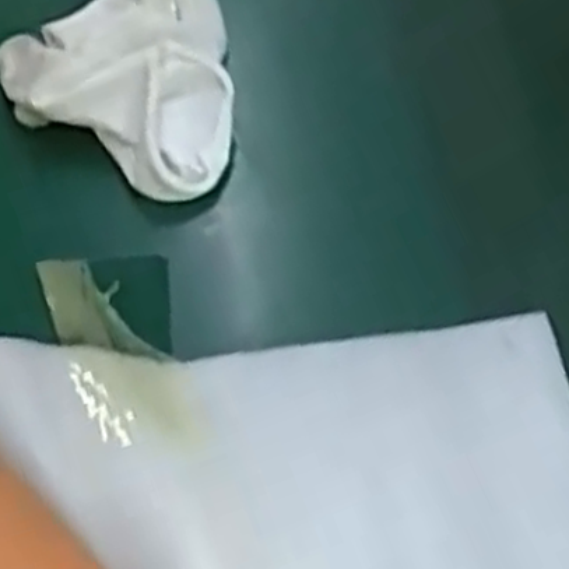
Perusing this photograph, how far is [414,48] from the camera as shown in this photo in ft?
1.667

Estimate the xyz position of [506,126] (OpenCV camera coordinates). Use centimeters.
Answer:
(10.0, -7.1, 50.2)

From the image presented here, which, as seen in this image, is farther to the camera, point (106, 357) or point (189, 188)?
point (189, 188)

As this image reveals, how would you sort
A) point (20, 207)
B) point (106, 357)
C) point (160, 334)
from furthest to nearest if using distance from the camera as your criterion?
point (20, 207) → point (160, 334) → point (106, 357)

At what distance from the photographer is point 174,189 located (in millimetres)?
454

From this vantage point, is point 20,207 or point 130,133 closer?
point 130,133

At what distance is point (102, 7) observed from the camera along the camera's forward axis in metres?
0.476

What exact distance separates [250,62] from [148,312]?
0.470ft

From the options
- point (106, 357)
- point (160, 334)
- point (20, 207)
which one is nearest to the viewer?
point (106, 357)

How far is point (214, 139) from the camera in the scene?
45.8 cm

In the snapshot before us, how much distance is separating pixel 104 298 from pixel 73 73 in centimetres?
9.9

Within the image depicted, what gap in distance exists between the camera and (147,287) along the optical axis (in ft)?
1.448

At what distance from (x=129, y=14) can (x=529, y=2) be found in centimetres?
18.3

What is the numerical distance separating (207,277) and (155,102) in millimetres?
76

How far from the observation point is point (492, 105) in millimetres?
502

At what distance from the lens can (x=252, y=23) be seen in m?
0.522

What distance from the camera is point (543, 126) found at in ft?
1.643

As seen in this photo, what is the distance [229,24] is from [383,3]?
0.241 feet

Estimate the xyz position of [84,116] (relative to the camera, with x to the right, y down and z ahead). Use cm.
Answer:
(-8.4, -7.1, 45.5)

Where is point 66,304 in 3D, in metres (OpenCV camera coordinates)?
(-0.088, 0.008, 0.439)

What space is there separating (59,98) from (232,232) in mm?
93

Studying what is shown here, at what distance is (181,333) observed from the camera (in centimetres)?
43.8
